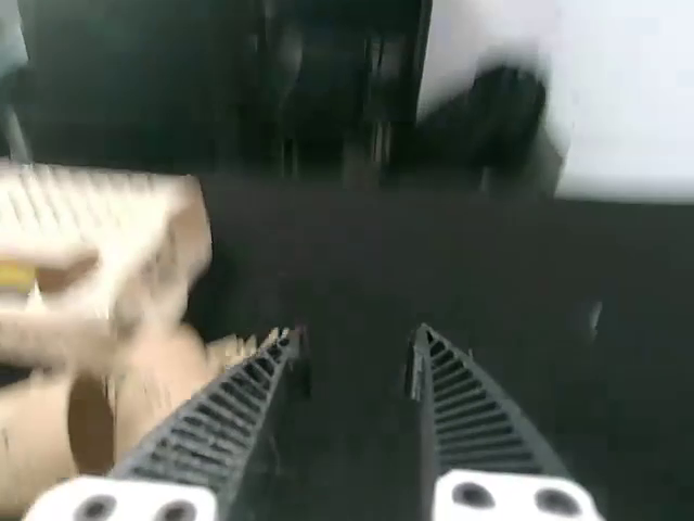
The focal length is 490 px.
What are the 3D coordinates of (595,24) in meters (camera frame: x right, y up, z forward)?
(0.432, 0.388, 0.837)

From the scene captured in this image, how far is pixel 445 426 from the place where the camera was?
0.093 m

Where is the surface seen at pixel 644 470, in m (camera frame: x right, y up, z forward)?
(0.171, -0.122, 0.277)

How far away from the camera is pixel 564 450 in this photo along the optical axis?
0.932ft

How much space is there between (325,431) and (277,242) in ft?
0.494

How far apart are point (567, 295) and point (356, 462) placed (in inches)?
7.42

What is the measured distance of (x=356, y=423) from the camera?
0.295 meters

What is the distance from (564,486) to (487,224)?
33.1cm

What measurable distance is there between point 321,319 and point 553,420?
157 millimetres

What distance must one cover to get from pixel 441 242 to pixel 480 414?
0.953 ft

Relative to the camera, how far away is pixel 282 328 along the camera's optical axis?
33.4cm

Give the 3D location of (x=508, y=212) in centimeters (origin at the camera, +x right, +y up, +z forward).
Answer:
(13.5, 3.3, 39.9)

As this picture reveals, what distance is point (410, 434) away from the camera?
0.955 ft

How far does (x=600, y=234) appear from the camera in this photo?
38.4 centimetres

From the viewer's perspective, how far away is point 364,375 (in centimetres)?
31.4

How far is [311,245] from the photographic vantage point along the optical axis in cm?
37.9

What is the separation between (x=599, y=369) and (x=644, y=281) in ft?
0.284

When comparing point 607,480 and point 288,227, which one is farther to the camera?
point 288,227

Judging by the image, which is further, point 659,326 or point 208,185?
point 208,185

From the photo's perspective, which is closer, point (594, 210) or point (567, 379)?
point (567, 379)

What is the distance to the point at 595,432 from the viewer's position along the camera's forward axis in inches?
11.44
